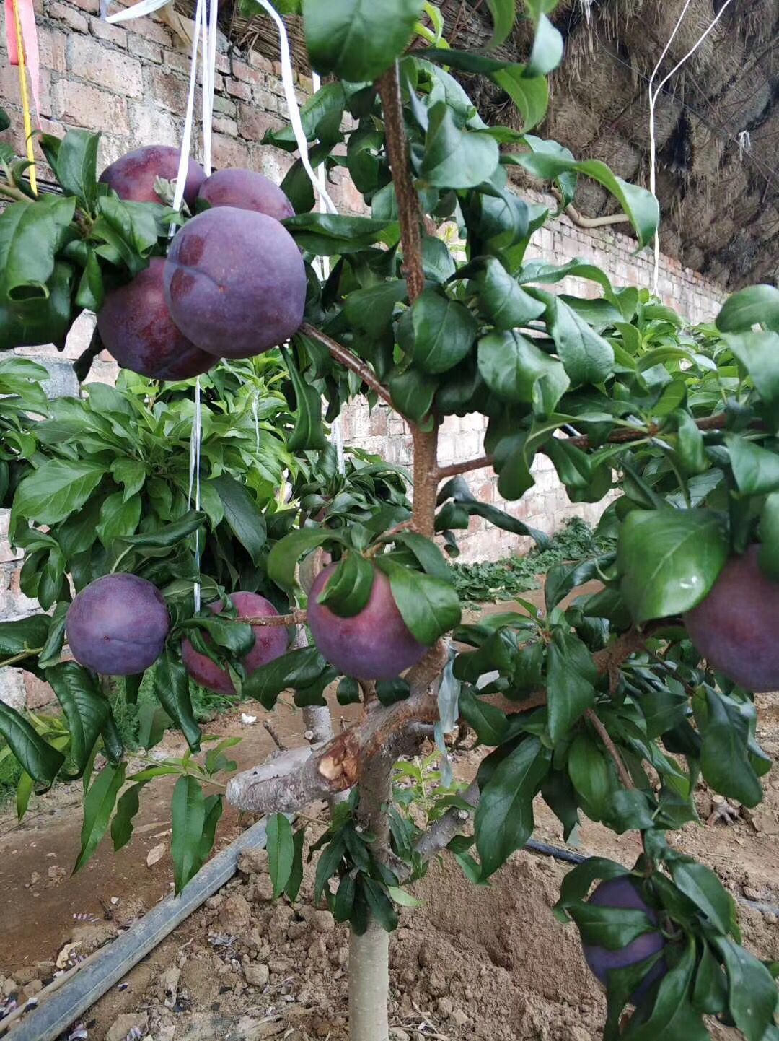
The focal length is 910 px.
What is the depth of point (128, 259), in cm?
45.1
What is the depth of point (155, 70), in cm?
199.8
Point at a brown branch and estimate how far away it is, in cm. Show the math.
Position in the image: (586, 444)
Endpoints: (436, 473), (727, 416)
Size in the image = √((727 - 436)² + (473 - 416)²) = 297 px
True size ≈ 15.6 cm
Depth = focal length · true size / size in the image = 910 · 15.6 / 297 = 47.8 cm
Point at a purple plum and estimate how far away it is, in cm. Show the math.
Position in the image: (235, 282)
Endpoints: (209, 209), (261, 353)
Size in the image = √((261 - 209)² + (353 - 209)²) = 153 px
True size ≈ 7.3 cm
Depth = focal length · true size / size in the image = 910 · 7.3 / 153 = 43.4 cm
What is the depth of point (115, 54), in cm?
191.8
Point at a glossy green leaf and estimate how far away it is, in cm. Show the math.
Position in the image: (510, 803)
Endpoints: (482, 876), (534, 737)
Size in the image = √((534 - 482)² + (876 - 737)²) = 148 px
True size ≈ 8.8 cm
Depth = focal length · true size / size in the image = 910 · 8.8 / 148 = 54.1 cm
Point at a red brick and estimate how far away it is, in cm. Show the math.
Position in the image: (89, 107)
Endpoints: (53, 94), (128, 123)
Size in the image = √((128 - 53)² + (123 - 94)²) = 80 px
True size ≈ 16.6 cm
Depth = focal length · true size / size in the image = 910 · 16.6 / 80 = 188.8 cm
